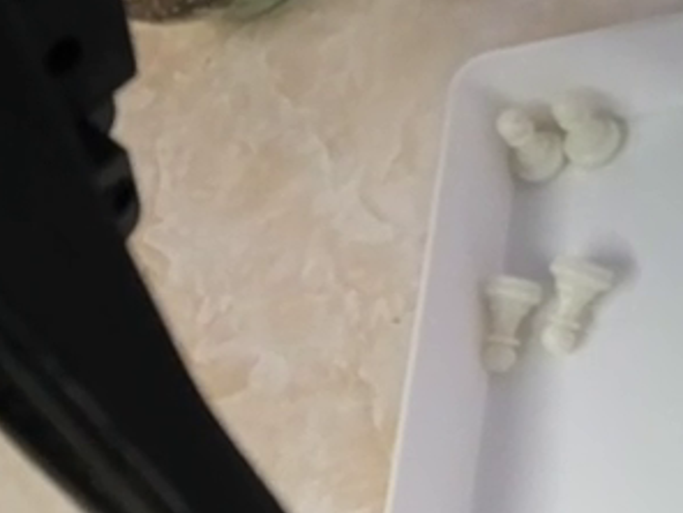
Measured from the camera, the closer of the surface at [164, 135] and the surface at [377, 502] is the surface at [377, 502].
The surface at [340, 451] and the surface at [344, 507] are 1.7 centimeters apart.
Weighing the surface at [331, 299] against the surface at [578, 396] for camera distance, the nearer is the surface at [578, 396].
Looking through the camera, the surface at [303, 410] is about 34.4 centimeters away.
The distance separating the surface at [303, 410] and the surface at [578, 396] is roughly 8.7 centimeters.
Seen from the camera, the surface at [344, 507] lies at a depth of 32.1 centimeters.
